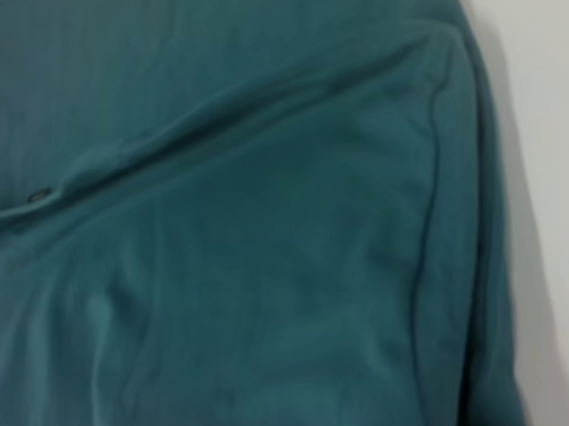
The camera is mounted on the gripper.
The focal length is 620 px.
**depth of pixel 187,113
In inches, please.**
12.7 inches

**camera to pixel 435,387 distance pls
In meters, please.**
0.219 meters

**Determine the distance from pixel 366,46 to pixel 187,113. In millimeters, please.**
101 millimeters

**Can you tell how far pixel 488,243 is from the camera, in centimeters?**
22.7 centimeters

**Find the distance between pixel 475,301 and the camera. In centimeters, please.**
22.4 centimeters

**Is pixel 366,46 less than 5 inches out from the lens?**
no

